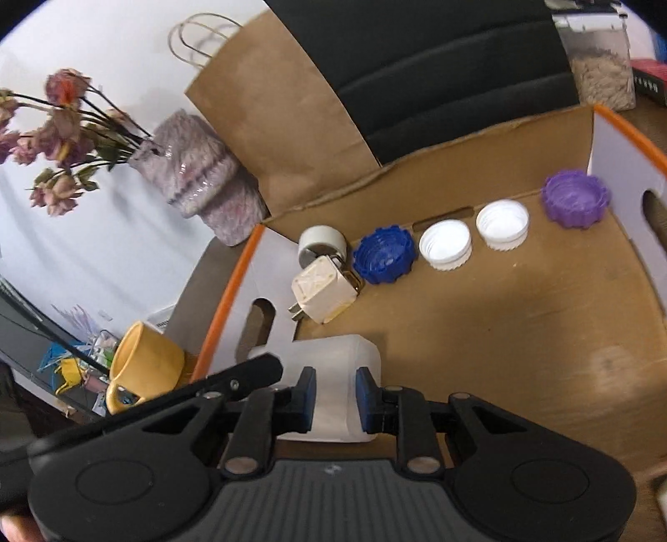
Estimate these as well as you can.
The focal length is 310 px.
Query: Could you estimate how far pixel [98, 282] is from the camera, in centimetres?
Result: 101.0 cm.
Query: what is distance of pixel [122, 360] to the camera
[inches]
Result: 14.6 in.
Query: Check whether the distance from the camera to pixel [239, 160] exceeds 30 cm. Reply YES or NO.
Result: YES.
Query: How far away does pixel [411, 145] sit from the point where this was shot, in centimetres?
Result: 31.0 cm.
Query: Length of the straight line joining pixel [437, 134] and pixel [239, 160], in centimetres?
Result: 31.6 cm.
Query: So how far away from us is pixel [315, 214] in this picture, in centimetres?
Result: 28.5 cm.
